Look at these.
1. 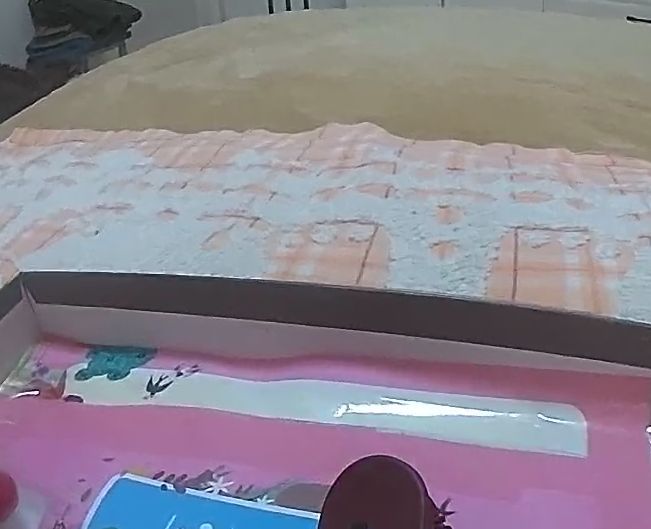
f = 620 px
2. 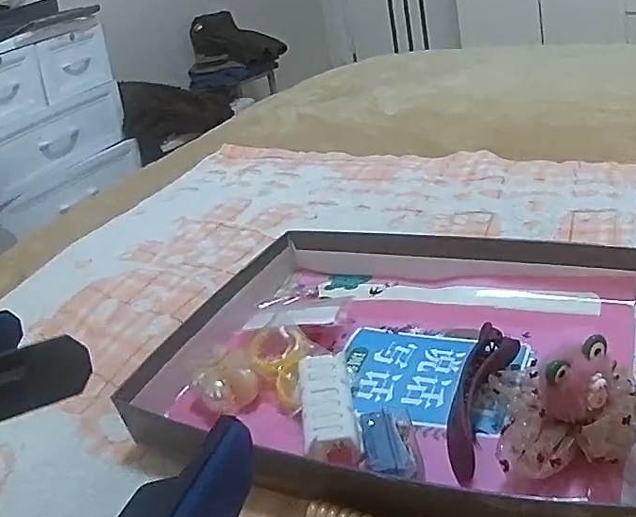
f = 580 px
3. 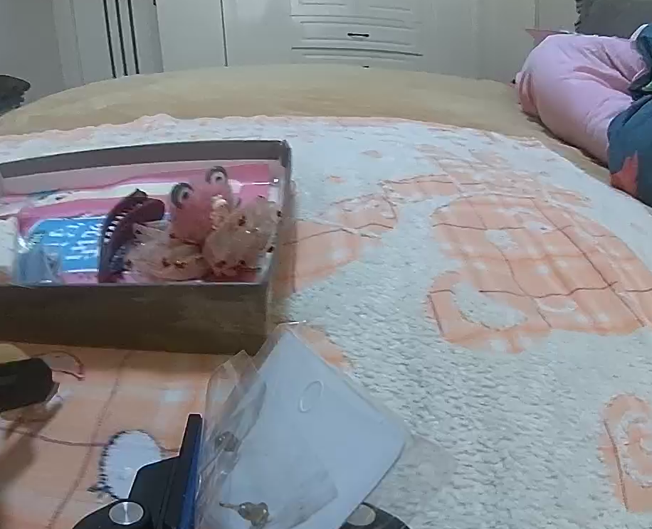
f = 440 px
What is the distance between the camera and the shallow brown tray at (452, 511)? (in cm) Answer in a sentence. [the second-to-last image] It's 23.2 cm away.
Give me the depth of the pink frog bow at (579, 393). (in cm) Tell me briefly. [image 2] Approximately 24.6 cm.
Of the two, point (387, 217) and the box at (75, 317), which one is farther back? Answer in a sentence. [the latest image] Point (387, 217) is the farther one.
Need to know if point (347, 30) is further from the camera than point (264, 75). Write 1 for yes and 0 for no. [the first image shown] 1
